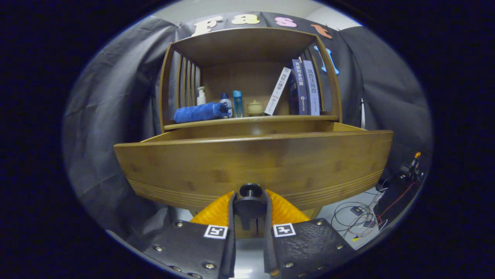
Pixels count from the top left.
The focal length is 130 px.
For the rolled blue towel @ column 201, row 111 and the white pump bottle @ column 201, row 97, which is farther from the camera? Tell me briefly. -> The white pump bottle is further away.
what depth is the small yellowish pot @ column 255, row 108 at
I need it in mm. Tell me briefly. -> 550 millimeters or so.
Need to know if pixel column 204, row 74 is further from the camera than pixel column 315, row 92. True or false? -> True.
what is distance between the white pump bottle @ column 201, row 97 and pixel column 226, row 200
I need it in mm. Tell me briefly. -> I get 564 millimeters.
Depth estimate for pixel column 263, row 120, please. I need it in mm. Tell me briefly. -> Roughly 320 millimeters.
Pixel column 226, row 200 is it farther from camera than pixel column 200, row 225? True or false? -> True.
